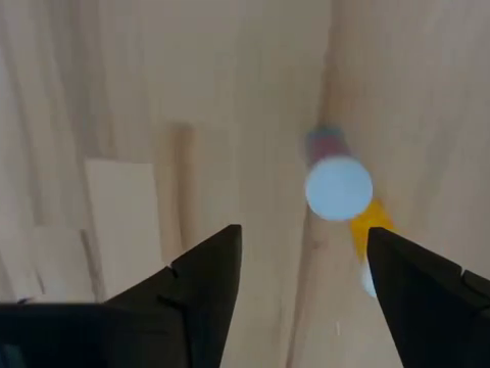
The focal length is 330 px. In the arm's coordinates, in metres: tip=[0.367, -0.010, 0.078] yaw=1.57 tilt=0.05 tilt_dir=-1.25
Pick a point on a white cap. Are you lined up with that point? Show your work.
White cap: at (338, 180)
Going straight down, the gripper lands at: (309, 216)
Offset right in the image: about 0.010 m
Offset up in the image: about 0.015 m
Image right, in the arm's axes = (cos(yaw), sin(yaw)) = (cos(1.57), sin(1.57)) = (0.001, 1.000)
Image up, in the arm's axes = (-sin(yaw), cos(yaw)) = (-1.000, 0.001)
Move = offset right * image right + offset up * image up = 0.010 * (0.001, 1.000) + 0.015 * (-1.000, 0.001) = (-0.015, 0.010) m
New position = tip + move = (0.367, -0.010) + (-0.015, 0.010) = (0.352, 0.000) m
Distance to move = sqrt((-0.015)^2 + 0.010^2) = 0.018 m
Lined up (within 0.02 m)? 0.018 < 0.02, so yes
